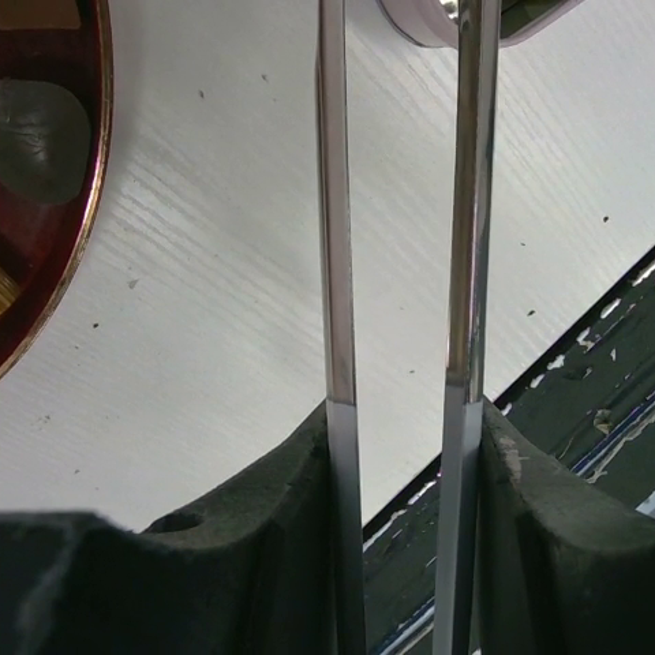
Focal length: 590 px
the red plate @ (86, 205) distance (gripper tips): 4.3 inches.
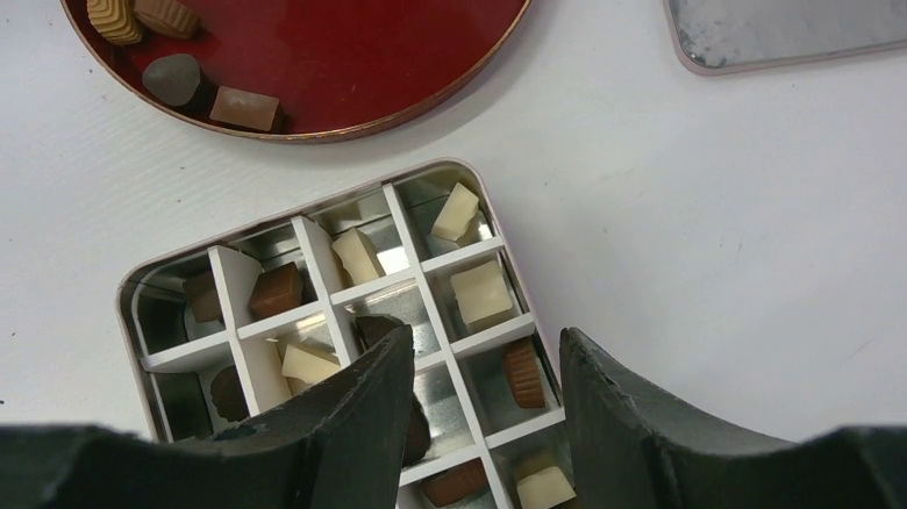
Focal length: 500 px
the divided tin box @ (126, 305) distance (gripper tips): 7.3 inches.
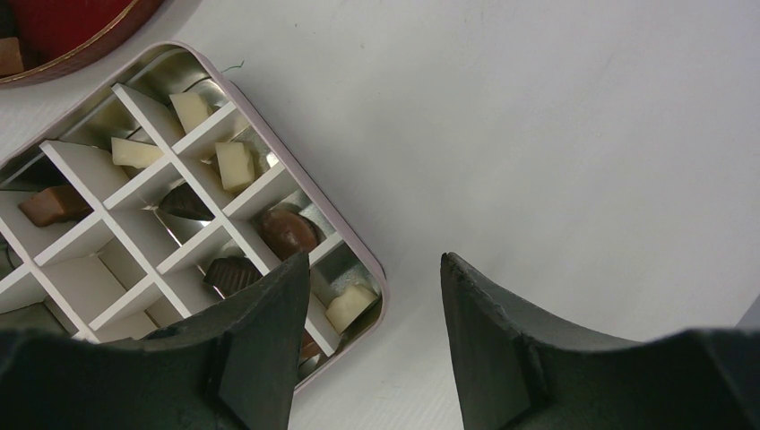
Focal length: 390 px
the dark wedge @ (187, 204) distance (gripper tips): 5.2 inches.
